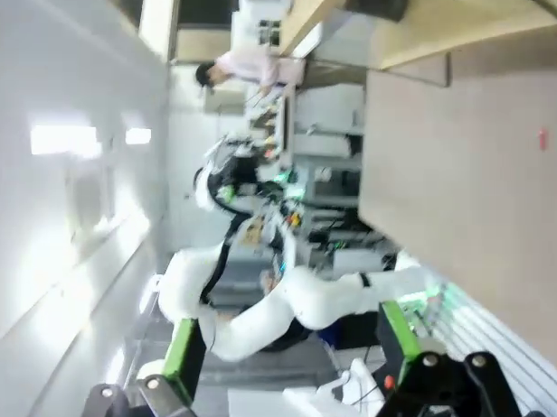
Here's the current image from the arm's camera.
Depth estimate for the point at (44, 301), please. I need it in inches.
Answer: 73 inches.
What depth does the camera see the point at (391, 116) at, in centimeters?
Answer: 81 centimeters.
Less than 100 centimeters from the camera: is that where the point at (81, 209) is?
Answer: No.
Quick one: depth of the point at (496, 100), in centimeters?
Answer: 43 centimeters.
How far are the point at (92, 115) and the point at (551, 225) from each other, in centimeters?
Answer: 336 centimeters.
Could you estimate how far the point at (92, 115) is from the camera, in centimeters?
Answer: 272 centimeters.
